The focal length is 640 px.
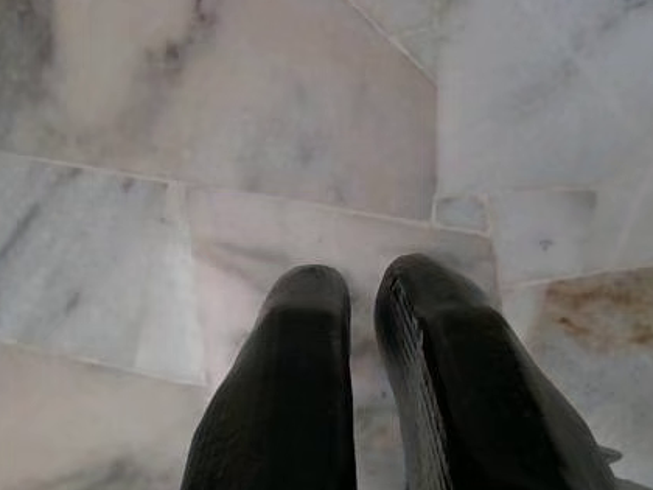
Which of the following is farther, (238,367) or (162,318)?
(162,318)

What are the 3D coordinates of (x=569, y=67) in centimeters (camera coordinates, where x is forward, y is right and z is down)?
(69.0, 26.6, -19.4)

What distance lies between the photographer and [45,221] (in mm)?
716

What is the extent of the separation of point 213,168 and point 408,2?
0.285 m

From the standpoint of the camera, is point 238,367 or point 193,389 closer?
point 238,367

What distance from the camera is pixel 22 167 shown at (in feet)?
2.362

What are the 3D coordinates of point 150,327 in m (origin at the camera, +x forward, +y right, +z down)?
(0.704, -0.198, 0.092)

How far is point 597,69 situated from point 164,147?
487 millimetres

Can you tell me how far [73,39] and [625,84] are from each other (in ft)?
2.039

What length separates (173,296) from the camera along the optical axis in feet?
2.308

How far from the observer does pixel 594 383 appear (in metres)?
0.670

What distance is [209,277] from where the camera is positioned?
0.702 meters

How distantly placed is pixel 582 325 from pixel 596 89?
10.12 inches

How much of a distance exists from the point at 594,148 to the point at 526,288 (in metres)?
0.169

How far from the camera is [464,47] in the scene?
2.282 ft

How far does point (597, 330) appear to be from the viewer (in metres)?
0.673

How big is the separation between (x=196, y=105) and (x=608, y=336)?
51.5 cm

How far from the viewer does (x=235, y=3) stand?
2.331ft

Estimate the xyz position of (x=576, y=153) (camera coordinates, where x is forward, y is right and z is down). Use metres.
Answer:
(0.685, 0.270, -0.099)

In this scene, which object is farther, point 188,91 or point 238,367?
point 188,91

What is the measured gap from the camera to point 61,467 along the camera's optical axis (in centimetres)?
70.6
